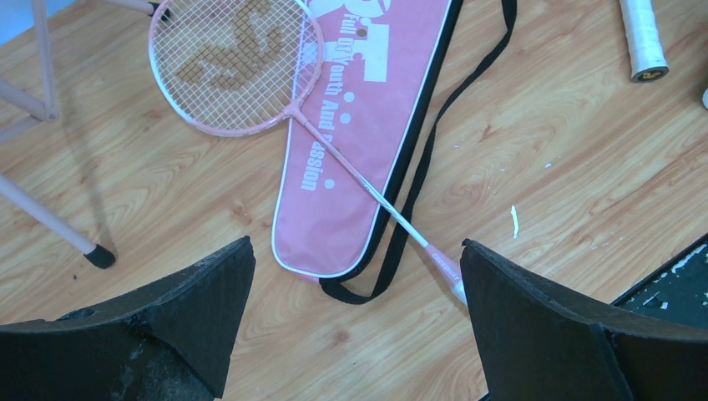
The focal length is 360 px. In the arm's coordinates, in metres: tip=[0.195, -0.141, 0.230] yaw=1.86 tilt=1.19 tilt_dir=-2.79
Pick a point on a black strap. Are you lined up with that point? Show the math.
Black strap: at (335, 290)
Going straight down, the gripper lands at: (387, 285)
Error right in the picture: about -0.051 m
Error up in the picture: about -0.006 m
Picture right, in the arm's axes = (cos(yaw), sin(yaw)) = (cos(1.86), sin(1.86)) = (-0.285, 0.958)
Picture up, in the arm's axes = (-sin(yaw), cos(yaw)) = (-0.958, -0.285)
Move = error right * picture right + error up * picture up = -0.051 * (-0.285, 0.958) + (-0.006) * (-0.958, -0.285) = (0.020, -0.047) m
Goal = tip + move = (0.195, -0.141) + (0.020, -0.047) = (0.215, -0.188) m
Distance to move = sqrt(0.020^2 + (-0.047)^2) = 0.051 m
Lined up (within 0.02 m)? 0.051 >= 0.02, so no
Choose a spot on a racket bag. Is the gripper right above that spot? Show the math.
Racket bag: at (386, 35)
Going straight down, the gripper lands at: (387, 285)
Error right in the picture: about 0.003 m
Error up in the picture: about 0.283 m
Picture right, in the arm's axes = (cos(yaw), sin(yaw)) = (cos(1.86), sin(1.86)) = (-0.285, 0.958)
Picture up, in the arm's axes = (-sin(yaw), cos(yaw)) = (-0.958, -0.285)
Move = error right * picture right + error up * picture up = 0.003 * (-0.285, 0.958) + 0.283 * (-0.958, -0.285) = (-0.272, -0.078) m
Goal = tip + move = (0.195, -0.141) + (-0.272, -0.078) = (-0.077, -0.219) m
Distance to move = sqrt((-0.272)^2 + (-0.078)^2) = 0.283 m
Lined up (within 0.02 m)? 0.283 >= 0.02, so no
